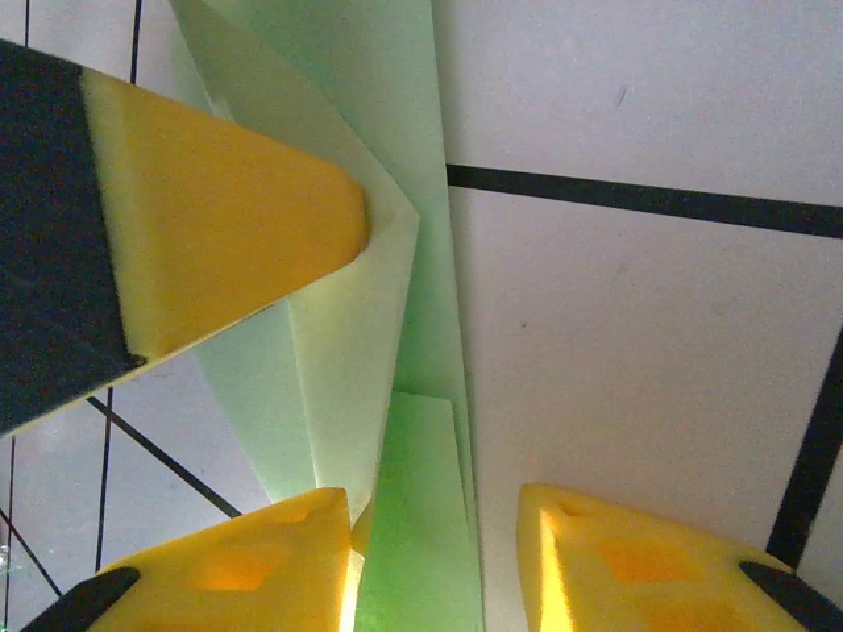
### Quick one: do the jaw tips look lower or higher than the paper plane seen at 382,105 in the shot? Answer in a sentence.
The jaw tips are lower in the shot.

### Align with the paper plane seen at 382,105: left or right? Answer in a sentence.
The paper plane seen at 382,105 lies to the gripper's left.

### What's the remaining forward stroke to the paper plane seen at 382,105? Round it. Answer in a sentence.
The axial distance from the jaws to the paper plane seen at 382,105 is 5 centimetres.

